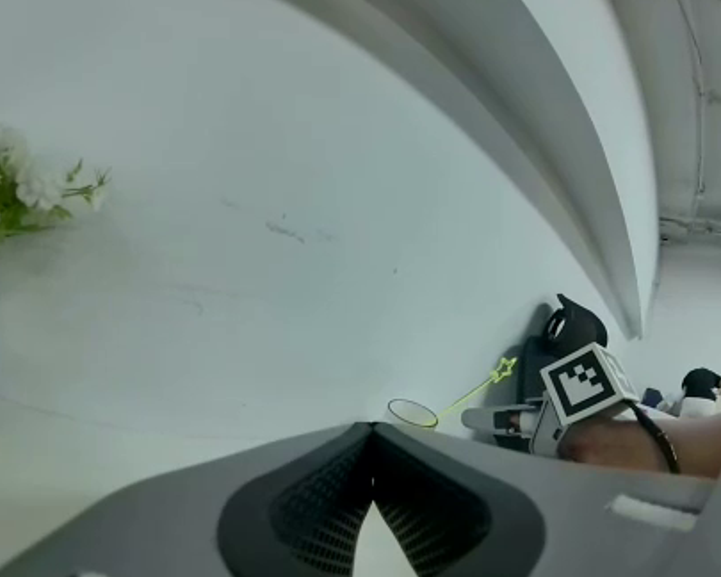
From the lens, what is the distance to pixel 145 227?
23.2cm

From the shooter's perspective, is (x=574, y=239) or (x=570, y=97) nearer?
(x=570, y=97)

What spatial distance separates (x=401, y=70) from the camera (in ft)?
1.143

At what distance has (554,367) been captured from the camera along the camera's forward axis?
0.231 meters

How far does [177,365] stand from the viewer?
267 mm

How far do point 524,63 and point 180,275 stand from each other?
635mm

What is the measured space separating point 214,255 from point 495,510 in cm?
30.9

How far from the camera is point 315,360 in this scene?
357 mm

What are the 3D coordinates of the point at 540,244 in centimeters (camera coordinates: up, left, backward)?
(12.1, -49.3, -64.9)

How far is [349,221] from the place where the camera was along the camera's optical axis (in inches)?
13.84

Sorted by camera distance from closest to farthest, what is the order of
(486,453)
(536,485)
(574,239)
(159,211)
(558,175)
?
(536,485) → (486,453) → (159,211) → (558,175) → (574,239)

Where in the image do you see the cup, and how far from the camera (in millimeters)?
(413, 414), 362 millimeters

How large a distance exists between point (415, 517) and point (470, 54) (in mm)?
634

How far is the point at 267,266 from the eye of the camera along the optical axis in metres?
0.306

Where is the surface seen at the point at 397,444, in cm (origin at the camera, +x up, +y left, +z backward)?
(-5.6, -1.3, -8.7)

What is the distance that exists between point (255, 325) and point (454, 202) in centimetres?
37.8

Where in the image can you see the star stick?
[499, 373]

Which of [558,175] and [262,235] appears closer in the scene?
[262,235]

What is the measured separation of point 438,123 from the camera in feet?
1.320
